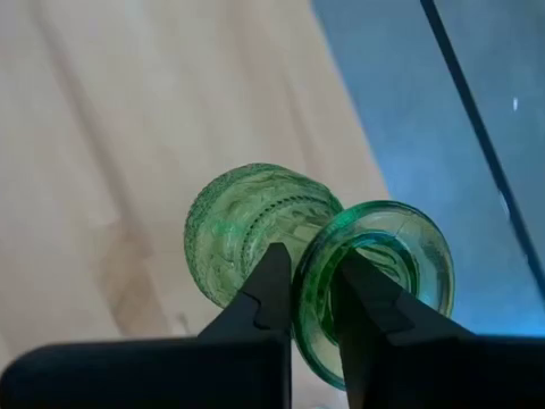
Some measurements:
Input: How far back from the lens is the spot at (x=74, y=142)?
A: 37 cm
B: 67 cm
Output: A
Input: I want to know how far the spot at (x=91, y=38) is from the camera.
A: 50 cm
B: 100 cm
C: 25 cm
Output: C
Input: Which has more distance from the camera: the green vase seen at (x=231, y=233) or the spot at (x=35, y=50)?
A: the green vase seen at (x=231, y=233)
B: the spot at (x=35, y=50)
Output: B
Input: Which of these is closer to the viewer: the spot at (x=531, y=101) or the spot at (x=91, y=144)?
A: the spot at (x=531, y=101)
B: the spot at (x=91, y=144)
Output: B
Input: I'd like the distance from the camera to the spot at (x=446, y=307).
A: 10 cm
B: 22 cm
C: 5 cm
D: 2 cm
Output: A
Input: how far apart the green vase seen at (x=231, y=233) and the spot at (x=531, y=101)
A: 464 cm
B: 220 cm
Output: B
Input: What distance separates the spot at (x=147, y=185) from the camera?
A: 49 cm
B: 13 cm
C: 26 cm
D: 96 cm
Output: C
